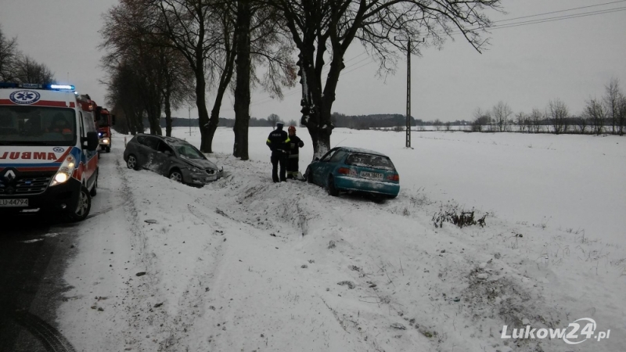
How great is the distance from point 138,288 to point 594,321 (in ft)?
16.8

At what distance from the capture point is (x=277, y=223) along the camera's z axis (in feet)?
28.4

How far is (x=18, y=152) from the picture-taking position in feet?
21.2

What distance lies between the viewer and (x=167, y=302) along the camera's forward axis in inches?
165

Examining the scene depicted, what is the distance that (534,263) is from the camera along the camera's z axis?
5.14m

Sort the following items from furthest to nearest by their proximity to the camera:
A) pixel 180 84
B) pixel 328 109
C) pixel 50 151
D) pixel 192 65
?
pixel 180 84 → pixel 192 65 → pixel 328 109 → pixel 50 151

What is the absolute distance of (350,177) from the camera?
9.79m

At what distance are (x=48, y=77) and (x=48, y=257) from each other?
64781mm

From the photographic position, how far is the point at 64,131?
293 inches

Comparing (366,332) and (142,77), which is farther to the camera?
(142,77)

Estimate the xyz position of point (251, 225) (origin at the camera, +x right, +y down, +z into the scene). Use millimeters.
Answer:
(-1399, 1132, 8438)

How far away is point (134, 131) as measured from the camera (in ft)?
219

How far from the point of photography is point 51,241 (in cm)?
607

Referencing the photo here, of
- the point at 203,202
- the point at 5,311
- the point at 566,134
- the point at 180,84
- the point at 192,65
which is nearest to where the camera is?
the point at 5,311

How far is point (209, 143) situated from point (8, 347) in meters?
20.8

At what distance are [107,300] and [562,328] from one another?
501 centimetres

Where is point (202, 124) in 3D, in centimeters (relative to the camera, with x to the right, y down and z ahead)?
(-684, -317, 2289)

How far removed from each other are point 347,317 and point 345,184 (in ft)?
18.4

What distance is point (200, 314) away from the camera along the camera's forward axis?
4039 mm

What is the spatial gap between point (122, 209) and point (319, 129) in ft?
23.8

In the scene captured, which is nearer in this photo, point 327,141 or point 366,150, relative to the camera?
point 366,150

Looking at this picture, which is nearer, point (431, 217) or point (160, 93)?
point (431, 217)

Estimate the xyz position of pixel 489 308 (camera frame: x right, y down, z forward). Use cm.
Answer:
(214, 161, 449)
